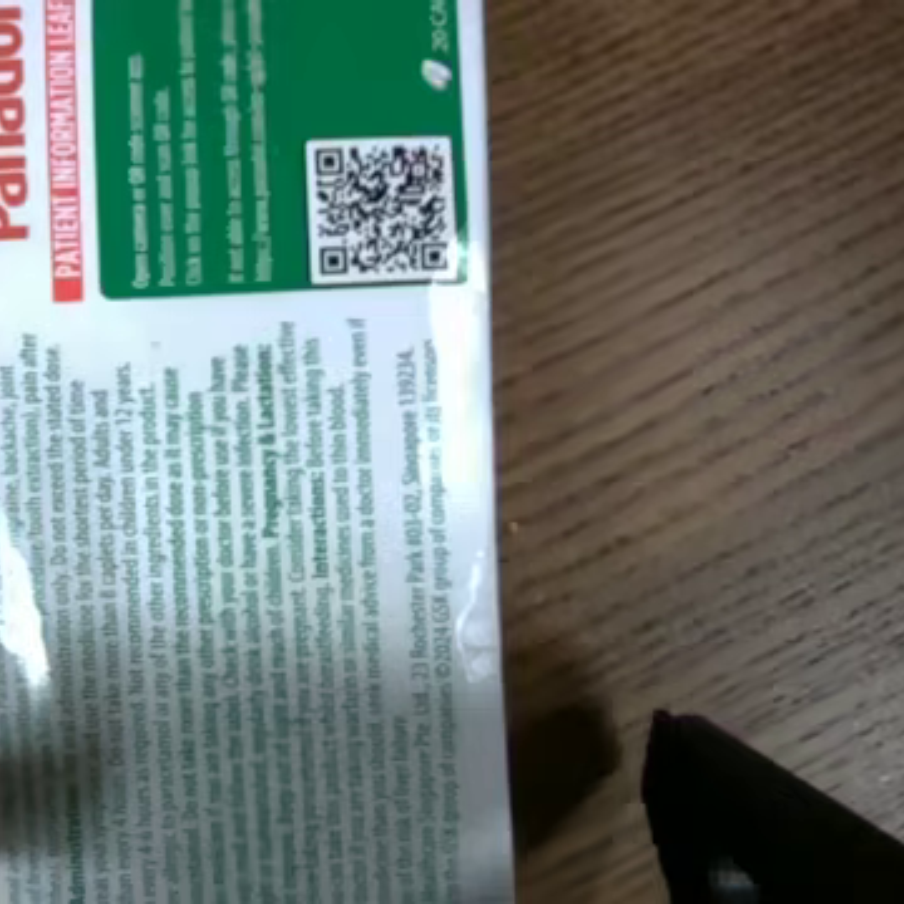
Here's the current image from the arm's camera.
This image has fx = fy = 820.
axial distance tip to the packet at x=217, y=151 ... 8 millimeters
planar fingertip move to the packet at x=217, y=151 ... 13 millimeters to the left / 65 millimeters up
